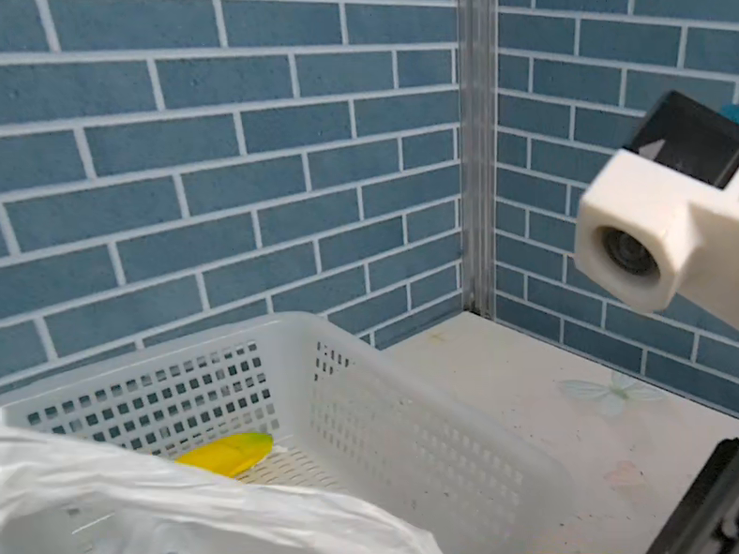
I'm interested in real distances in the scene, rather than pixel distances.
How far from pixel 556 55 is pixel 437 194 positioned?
211 millimetres

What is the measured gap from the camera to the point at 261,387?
595 millimetres

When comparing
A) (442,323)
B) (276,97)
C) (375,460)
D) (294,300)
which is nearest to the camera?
(375,460)

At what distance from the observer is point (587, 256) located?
0.512 feet

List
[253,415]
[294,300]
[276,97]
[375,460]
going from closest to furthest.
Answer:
[375,460] < [253,415] < [276,97] < [294,300]

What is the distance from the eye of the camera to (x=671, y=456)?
524 mm

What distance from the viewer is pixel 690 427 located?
560mm

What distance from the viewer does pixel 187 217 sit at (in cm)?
63.4

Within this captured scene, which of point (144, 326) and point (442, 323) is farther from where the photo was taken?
point (442, 323)

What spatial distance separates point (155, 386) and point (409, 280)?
0.351 meters

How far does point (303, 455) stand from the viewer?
582 millimetres

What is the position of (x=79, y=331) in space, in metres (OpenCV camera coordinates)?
(-0.222, 0.047, 0.598)

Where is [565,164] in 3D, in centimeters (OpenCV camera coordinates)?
(23.5, -12.5, 74.6)

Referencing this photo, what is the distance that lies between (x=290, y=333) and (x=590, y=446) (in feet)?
0.952

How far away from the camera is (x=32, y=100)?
21.71 inches

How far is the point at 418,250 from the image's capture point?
0.824 m

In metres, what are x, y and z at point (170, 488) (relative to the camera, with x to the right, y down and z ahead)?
(-0.050, 0.053, 0.181)

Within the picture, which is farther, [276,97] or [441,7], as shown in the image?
[441,7]

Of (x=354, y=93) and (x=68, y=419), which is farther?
(x=354, y=93)

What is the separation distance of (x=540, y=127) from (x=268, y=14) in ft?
1.025

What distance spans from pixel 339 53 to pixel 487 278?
327 mm

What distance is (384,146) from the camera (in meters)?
0.756

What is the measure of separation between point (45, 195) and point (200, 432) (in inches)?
7.76
